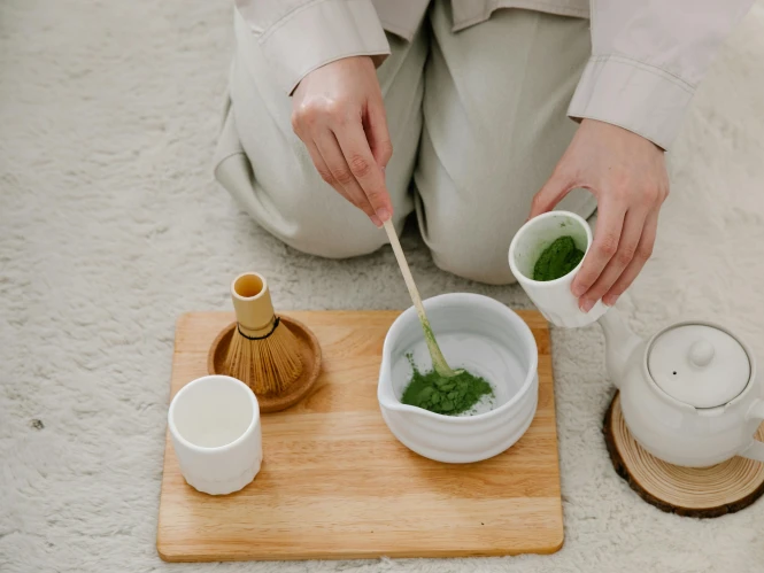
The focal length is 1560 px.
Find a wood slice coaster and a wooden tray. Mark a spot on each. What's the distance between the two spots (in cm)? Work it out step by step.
Wood slice coaster: at (685, 481), depth ≈ 123.9 cm
Wooden tray: at (360, 470), depth ≈ 122.6 cm
Difference in the image plane ≈ 25.8 cm
Depth difference = 123.9 - 122.6 = 1.3 cm
Distance = √(difference in the image plane² + depth difference²) = √(25.8² + 1.3²) = 25.8 cm
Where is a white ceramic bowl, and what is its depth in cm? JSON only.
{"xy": [475, 353], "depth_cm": 126.6}
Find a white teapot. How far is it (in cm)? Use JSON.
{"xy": [695, 394], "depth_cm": 116.0}
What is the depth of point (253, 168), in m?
1.325
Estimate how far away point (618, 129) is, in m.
1.121
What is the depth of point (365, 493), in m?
1.216
